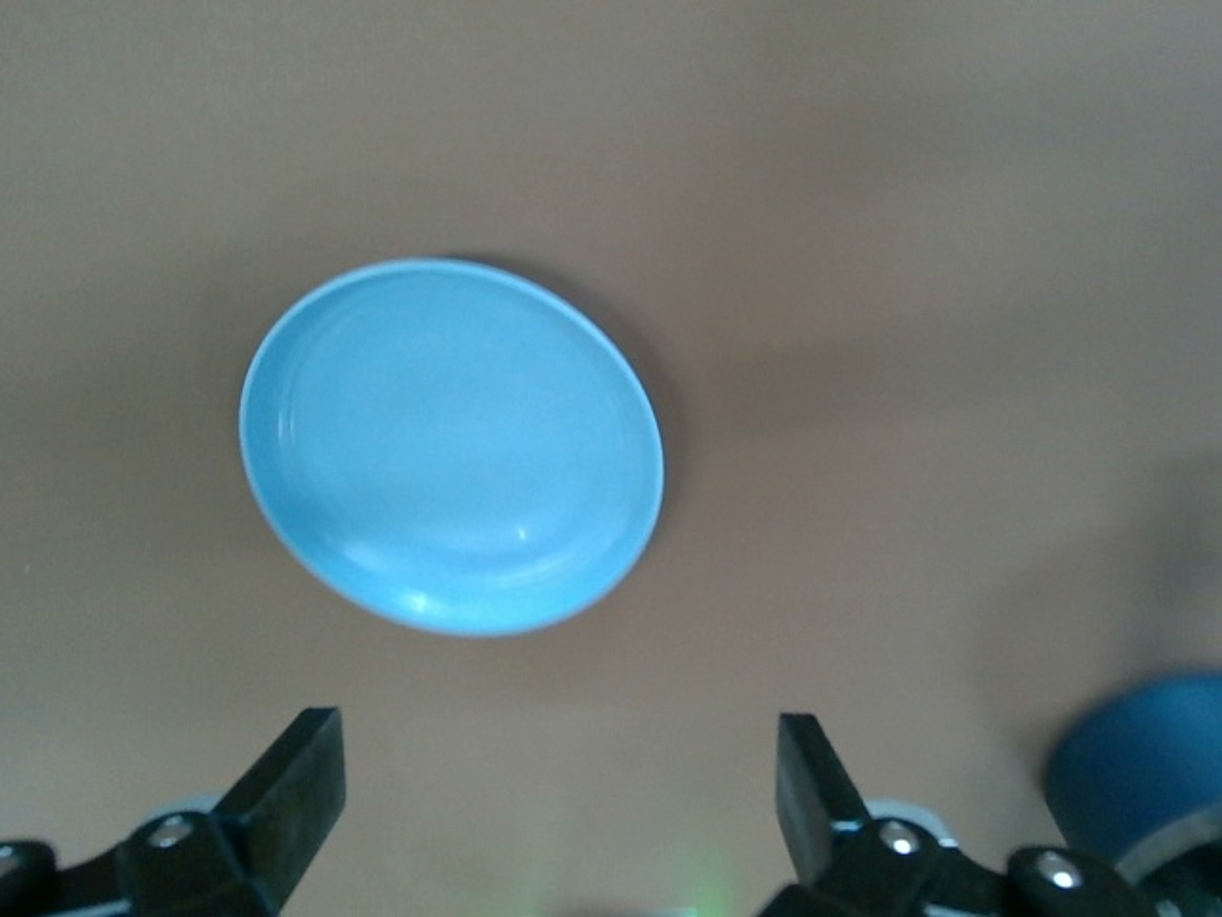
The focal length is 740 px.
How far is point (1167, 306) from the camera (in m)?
0.325
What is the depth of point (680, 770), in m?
0.483
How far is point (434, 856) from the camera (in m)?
0.537
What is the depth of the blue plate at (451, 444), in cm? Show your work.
Real size ≈ 20.3 cm
Opposite edges: (258, 350), (644, 543)
Apparent size = sqrt((644 - 258)^2 + (543 - 350)^2) = 432 px
Distance from the camera = focal length * real size / apparent size = 740 * 20.3 / 432 = 34.8 cm
